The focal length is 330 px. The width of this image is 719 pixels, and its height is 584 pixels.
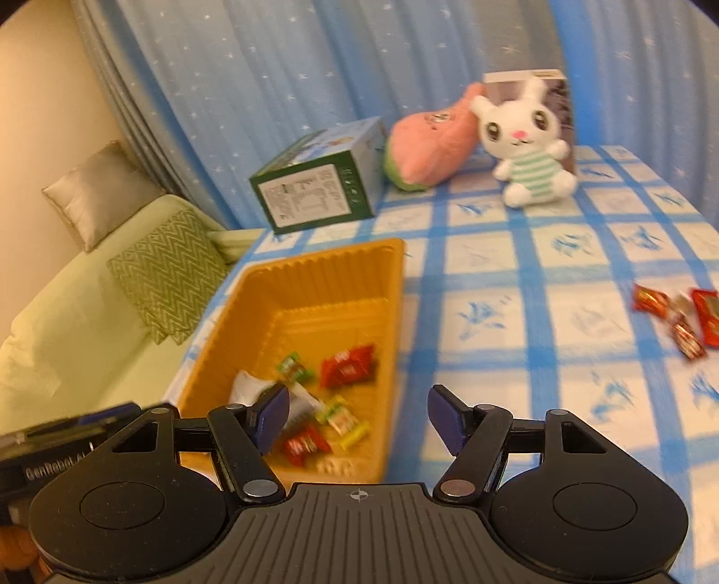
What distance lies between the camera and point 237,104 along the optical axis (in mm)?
923

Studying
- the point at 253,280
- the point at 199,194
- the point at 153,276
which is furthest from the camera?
the point at 199,194

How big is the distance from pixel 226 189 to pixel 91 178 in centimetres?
63.1

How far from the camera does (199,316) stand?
3.778ft

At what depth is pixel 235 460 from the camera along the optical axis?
66 mm

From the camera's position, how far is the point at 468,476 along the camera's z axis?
6.1cm

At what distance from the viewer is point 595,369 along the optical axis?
0.801 ft

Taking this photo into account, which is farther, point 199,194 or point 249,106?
point 199,194

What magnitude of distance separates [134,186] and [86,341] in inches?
26.60

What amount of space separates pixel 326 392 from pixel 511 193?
1.205ft

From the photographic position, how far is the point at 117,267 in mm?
989

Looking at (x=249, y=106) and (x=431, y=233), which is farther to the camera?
(x=249, y=106)

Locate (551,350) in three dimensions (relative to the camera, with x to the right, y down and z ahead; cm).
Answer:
(18.1, 3.7, 27.7)

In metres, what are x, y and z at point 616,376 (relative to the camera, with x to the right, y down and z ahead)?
(0.230, 0.058, 0.230)

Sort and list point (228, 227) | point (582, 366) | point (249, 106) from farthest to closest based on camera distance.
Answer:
point (228, 227) > point (249, 106) > point (582, 366)

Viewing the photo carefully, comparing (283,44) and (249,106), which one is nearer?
(283,44)

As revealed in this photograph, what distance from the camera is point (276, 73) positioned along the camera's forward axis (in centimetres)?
76.1

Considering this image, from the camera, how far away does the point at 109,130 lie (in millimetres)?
1106

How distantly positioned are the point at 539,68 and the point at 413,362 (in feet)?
2.08

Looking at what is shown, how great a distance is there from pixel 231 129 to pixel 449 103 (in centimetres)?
77.3

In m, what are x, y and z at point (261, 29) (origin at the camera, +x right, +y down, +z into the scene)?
(-0.265, -0.775, 0.653)

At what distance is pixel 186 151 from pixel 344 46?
0.83 metres

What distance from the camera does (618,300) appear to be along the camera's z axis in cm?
27.8
